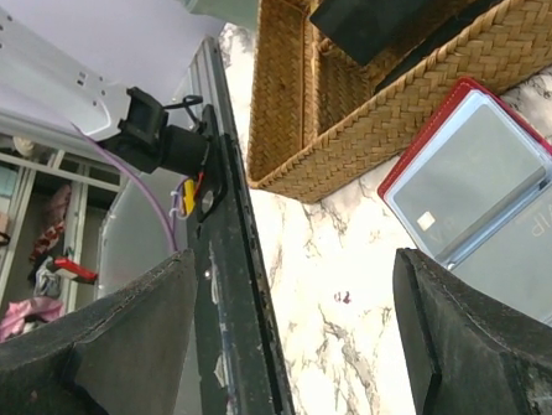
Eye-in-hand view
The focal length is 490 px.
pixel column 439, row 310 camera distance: 10.1 centimetres
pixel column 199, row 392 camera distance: 54.1 centimetres
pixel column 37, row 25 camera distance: 82.0 centimetres
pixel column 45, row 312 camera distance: 229.2 centimetres
